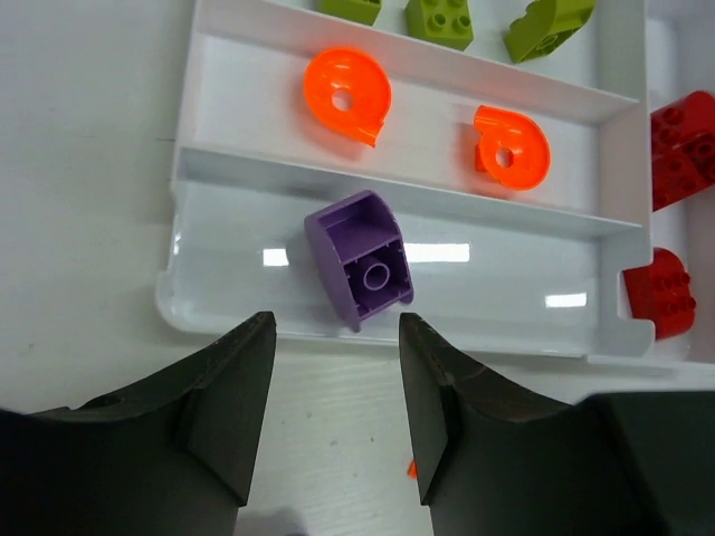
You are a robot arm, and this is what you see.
Does the white tray at (515,274) have to be shifted right or left in the frame to come in line with the gripper?
left
Is the claw hovering to the left of the lime green brick at (436,21)? Write 1 for yes and 0 for no.
1
The lime green brick at (436,21) stays where it is. Does the white tray at (515,274) need to move up or down in the image to get there?
up
Would a 360 mm advance of the gripper leave its fingertips short of the spot where they're even with the lime green brick at (436,21)? Write 1 for yes and 0 for no.
0
